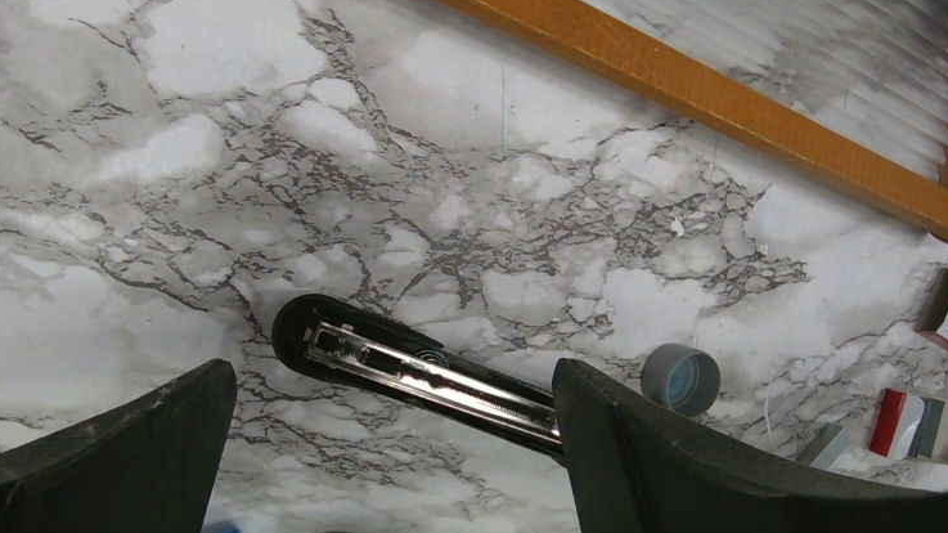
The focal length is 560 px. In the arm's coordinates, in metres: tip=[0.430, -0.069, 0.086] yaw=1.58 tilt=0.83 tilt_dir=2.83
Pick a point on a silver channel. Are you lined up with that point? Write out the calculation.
Silver channel: at (464, 394)
Going straight down, the gripper lands at: (360, 345)
Offset right in the picture: about 0.039 m
Offset up in the picture: about -0.021 m
Picture right, in the arm's axes = (cos(yaw), sin(yaw)) = (cos(1.58), sin(1.58)) = (-0.009, 1.000)
Picture up, in the arm's axes = (-sin(yaw), cos(yaw)) = (-1.000, -0.009)
Move = offset right * picture right + offset up * picture up = 0.039 * (-0.009, 1.000) + (-0.021) * (-1.000, -0.009) = (0.021, 0.039) m
New position = tip + move = (0.430, -0.069) + (0.021, 0.039) = (0.451, -0.030) m
Distance to move = sqrt(0.021^2 + 0.039^2) = 0.044 m
Lined up (within 0.02 m)? 0.044 >= 0.02, so no
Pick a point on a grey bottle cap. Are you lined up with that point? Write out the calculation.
Grey bottle cap: at (681, 372)
Going straight down, the gripper lands at: (360, 345)
Offset right in the picture: about 0.151 m
Offset up in the picture: about -0.024 m
Picture right, in the arm's axes = (cos(yaw), sin(yaw)) = (cos(1.58), sin(1.58)) = (-0.009, 1.000)
Picture up, in the arm's axes = (-sin(yaw), cos(yaw)) = (-1.000, -0.009)
Move = offset right * picture right + offset up * picture up = 0.151 * (-0.009, 1.000) + (-0.024) * (-1.000, -0.009) = (0.023, 0.151) m
New position = tip + move = (0.430, -0.069) + (0.023, 0.151) = (0.453, 0.082) m
Distance to move = sqrt(0.023^2 + 0.151^2) = 0.153 m
Lined up (within 0.02 m)? 0.153 >= 0.02, so no
